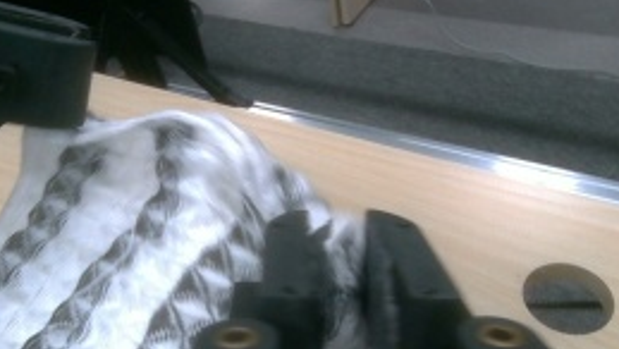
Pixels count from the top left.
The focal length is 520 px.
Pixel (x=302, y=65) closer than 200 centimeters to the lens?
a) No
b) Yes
b
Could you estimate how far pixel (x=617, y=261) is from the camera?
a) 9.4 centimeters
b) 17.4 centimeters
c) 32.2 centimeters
c
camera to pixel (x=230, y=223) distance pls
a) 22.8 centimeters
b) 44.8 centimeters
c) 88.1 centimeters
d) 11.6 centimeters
d
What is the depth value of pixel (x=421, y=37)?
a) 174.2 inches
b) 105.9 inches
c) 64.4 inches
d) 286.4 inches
c
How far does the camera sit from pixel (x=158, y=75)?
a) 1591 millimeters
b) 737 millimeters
a
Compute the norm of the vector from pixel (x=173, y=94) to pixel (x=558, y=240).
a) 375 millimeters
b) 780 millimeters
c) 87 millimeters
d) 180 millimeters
a
